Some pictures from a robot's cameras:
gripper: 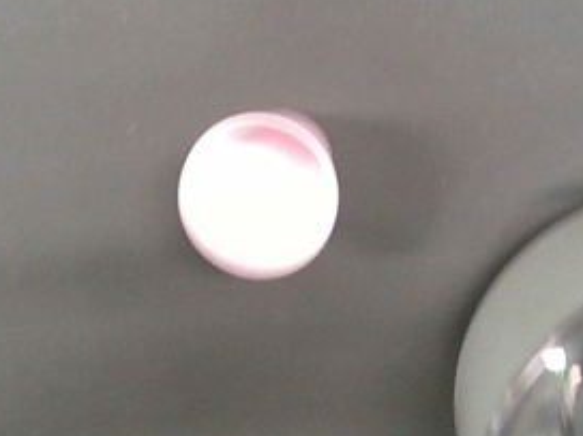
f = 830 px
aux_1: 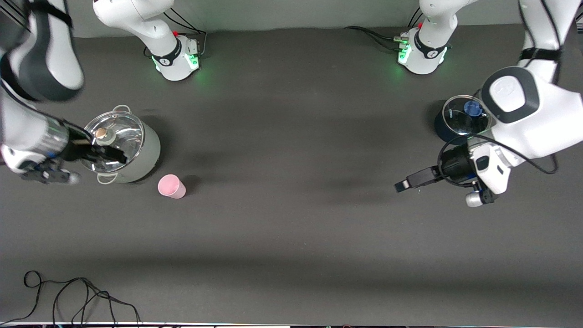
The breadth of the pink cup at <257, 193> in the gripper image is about 3.2 in.
